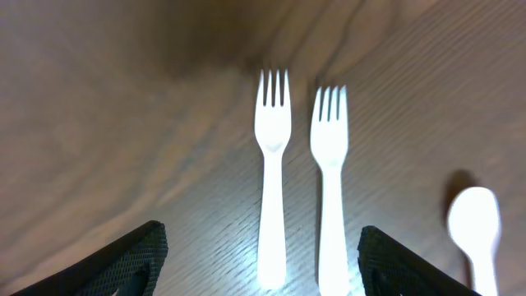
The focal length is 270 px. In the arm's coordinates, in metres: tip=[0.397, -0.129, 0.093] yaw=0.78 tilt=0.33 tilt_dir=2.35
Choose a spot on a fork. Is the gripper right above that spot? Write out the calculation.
Fork: pixel (273, 124)
Where the gripper would land: (261, 180)
Offset right in the image ~ 0.008 m
Offset up in the image ~ 0.041 m
Image right, in the arm's axes = (cos(yaw), sin(yaw)) = (cos(0.78), sin(0.78)) = (0.711, 0.703)
Image up, in the arm's axes = (-sin(yaw), cos(yaw)) = (-0.703, 0.711)
Move = offset right * image right + offset up * image up = 0.008 * (0.711, 0.703) + 0.041 * (-0.703, 0.711) = (-0.023, 0.035) m
Goal = tip + move = (0.397, -0.129) + (-0.023, 0.035) = (0.374, -0.094) m
Length of the move = sqrt((-0.023)**2 + 0.035**2) = 0.042 m
Lined up (within 0.02 m)? 0.042 >= 0.02, so no
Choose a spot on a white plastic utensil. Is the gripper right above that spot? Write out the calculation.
White plastic utensil: pixel (473, 216)
Where the gripper would land: (261, 180)
Offset right in the image ~ 0.155 m
Offset up in the image ~ -0.025 m
Image right, in the arm's axes = (cos(yaw), sin(yaw)) = (cos(0.78), sin(0.78)) = (0.711, 0.703)
Image up, in the arm's axes = (-sin(yaw), cos(yaw)) = (-0.703, 0.711)
Move = offset right * image right + offset up * image up = 0.155 * (0.711, 0.703) + (-0.025) * (-0.703, 0.711) = (0.128, 0.091) m
Goal = tip + move = (0.397, -0.129) + (0.128, 0.091) = (0.525, -0.038) m
Length of the move = sqrt(0.128**2 + 0.091**2) = 0.157 m
Lined up (within 0.02 m)? 0.157 >= 0.02, so no
